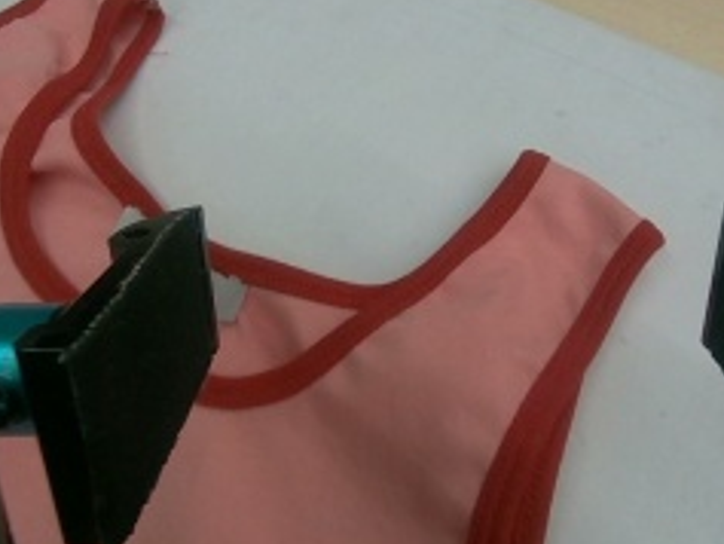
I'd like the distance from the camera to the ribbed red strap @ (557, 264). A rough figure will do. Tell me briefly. The ribbed red strap @ (557, 264) sits 20cm from the camera.
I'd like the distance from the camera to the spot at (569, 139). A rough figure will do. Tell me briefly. The spot at (569, 139) sits 23cm from the camera.
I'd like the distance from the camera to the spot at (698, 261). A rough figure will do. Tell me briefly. The spot at (698, 261) sits 21cm from the camera.
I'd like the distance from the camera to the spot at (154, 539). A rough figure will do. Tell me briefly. The spot at (154, 539) sits 17cm from the camera.
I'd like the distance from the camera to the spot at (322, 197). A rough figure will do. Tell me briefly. The spot at (322, 197) sits 23cm from the camera.
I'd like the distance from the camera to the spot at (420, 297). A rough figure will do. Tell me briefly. The spot at (420, 297) sits 18cm from the camera.
